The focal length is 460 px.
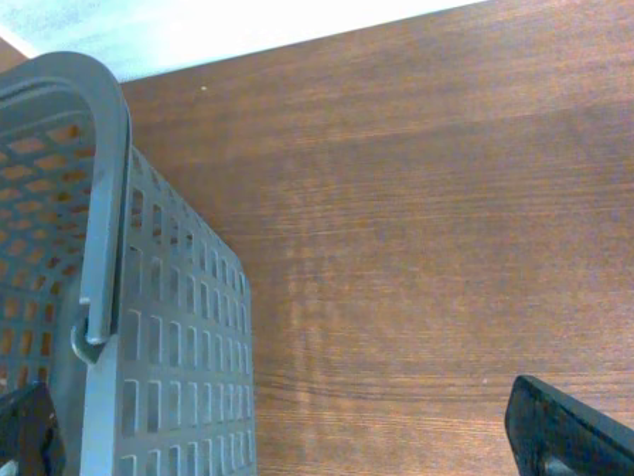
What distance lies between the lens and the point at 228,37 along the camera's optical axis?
57.9 cm

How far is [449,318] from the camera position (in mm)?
427

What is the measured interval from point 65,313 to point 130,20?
367mm

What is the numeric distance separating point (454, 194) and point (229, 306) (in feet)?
0.798

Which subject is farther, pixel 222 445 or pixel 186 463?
pixel 222 445

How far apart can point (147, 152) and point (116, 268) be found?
1.405 feet

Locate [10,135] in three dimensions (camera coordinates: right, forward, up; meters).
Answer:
(-0.205, 0.292, 0.069)

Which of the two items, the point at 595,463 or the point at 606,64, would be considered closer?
the point at 595,463

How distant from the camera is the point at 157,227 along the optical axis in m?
0.303

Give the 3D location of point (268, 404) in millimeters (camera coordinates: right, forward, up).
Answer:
(-49, 448, -164)

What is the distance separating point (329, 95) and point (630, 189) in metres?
0.313

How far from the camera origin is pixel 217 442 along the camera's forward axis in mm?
333

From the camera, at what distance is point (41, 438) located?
0.283 ft

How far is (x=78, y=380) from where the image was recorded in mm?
493

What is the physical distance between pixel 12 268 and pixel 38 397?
462 millimetres

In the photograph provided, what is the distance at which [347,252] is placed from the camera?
475mm

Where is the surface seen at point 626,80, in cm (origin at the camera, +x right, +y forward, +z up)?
(29.0, 45.0, 14.8)

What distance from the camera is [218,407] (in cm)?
34.5

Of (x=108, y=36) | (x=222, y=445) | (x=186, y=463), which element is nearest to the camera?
(x=186, y=463)

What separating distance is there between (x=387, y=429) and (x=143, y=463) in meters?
0.248

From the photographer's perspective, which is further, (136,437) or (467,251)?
(467,251)

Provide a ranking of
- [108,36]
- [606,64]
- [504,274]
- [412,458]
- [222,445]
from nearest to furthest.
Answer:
[222,445] → [412,458] → [504,274] → [606,64] → [108,36]

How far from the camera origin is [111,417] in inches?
7.36
